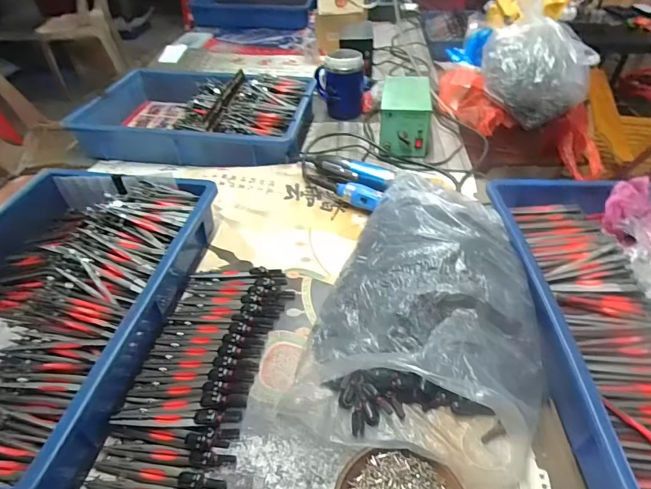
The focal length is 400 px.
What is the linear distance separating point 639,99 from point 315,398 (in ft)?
8.79

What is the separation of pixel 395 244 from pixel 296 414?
227 millimetres

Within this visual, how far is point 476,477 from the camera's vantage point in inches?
14.63

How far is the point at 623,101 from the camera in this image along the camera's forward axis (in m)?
2.25

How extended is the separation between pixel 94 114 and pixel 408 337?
2.493ft

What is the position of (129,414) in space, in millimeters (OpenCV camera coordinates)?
(-195, 169, 400)

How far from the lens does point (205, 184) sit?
0.59 meters

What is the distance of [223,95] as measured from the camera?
79.8cm

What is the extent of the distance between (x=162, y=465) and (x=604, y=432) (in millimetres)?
386

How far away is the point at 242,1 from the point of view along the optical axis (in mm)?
1464

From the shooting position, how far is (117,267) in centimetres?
46.4

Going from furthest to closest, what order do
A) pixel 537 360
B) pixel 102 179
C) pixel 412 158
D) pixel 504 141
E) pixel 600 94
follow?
pixel 600 94 → pixel 504 141 → pixel 412 158 → pixel 102 179 → pixel 537 360

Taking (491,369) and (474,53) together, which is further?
(474,53)

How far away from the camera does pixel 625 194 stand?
546mm

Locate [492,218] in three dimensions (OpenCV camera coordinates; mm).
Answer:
(220, -34, 531)

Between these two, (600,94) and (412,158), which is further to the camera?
(600,94)

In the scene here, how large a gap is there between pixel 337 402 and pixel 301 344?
83 millimetres

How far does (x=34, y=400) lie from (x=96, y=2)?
8.424 ft

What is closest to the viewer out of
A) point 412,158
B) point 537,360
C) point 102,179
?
point 537,360

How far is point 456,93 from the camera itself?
2.910 ft

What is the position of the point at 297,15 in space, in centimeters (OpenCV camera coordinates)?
(-10.6, -85.5, 150.3)

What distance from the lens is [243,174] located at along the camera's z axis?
0.70 meters

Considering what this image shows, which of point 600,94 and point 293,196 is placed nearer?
point 293,196
